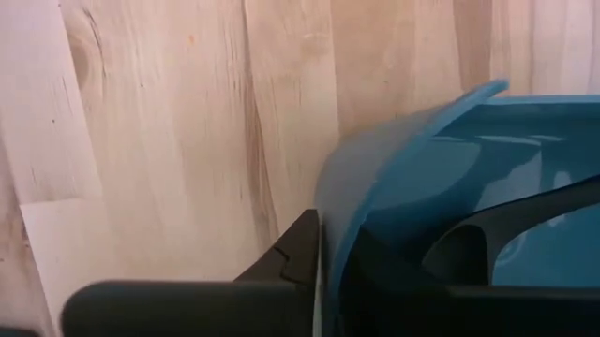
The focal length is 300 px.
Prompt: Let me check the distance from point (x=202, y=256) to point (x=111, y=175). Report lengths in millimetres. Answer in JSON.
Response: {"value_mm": 72}

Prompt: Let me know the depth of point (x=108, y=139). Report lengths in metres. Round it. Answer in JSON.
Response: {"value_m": 0.17}

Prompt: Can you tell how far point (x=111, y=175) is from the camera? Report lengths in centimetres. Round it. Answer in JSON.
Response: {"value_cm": 18}

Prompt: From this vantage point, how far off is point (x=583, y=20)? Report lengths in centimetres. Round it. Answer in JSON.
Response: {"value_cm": 18}

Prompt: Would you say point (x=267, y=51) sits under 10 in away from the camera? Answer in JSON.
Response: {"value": true}

